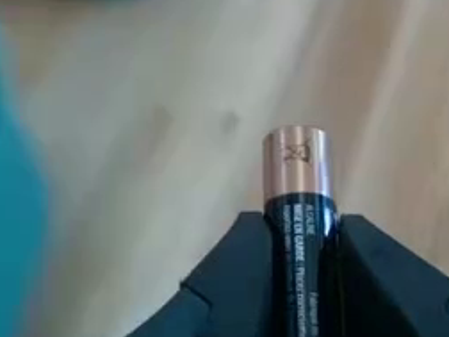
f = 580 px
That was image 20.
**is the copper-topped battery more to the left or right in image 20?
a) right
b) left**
a

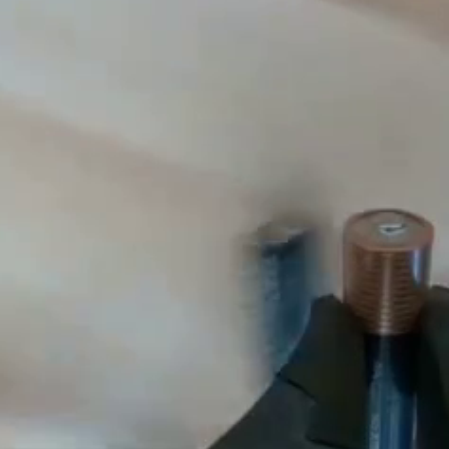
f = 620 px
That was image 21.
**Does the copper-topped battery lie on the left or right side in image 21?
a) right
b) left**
a

